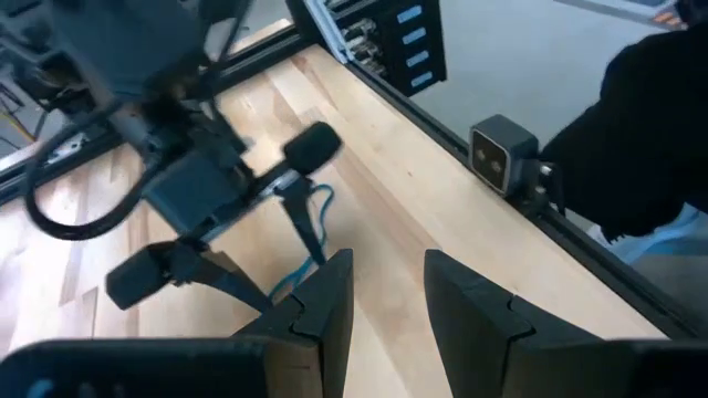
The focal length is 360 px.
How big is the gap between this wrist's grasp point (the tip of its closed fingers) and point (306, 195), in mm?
157

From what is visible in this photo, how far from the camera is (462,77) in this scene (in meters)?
1.726

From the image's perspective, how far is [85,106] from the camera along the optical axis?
50.2cm

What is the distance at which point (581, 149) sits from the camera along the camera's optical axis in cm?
61.6

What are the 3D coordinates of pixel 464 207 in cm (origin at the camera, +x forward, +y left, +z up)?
(29.3, -8.7, -0.4)

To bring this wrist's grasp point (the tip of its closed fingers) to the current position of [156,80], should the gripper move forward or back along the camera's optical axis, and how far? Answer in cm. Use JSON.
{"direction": "forward", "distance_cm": 7.6}

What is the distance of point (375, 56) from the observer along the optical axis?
0.645m

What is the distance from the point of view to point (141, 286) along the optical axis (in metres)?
0.234

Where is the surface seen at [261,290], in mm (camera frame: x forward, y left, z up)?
(296, 79, -73)

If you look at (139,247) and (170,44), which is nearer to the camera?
(170,44)

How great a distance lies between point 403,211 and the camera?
0.308 metres

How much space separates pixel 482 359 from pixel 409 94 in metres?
0.681

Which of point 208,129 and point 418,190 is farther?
point 418,190

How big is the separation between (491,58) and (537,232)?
1.758 metres

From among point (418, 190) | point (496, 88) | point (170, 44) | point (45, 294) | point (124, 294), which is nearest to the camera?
point (170, 44)

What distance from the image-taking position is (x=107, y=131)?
53.2cm

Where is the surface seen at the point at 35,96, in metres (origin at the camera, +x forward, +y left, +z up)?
(0.449, 0.406, 0.134)

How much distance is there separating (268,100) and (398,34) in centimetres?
27.5

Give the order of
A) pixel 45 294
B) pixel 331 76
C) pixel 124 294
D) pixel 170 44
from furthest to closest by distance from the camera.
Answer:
pixel 331 76 > pixel 45 294 > pixel 124 294 > pixel 170 44

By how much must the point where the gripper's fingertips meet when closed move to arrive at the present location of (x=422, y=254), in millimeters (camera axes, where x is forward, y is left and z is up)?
(166, -40, -21)

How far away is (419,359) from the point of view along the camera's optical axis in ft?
0.742

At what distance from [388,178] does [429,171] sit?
0.126ft

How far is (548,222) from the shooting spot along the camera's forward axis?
26.1cm

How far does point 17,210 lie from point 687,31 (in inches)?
41.21

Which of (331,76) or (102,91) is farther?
(331,76)

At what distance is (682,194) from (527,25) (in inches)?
64.16

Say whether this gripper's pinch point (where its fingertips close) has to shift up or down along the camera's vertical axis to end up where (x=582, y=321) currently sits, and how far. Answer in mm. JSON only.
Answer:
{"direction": "down", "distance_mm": 53}
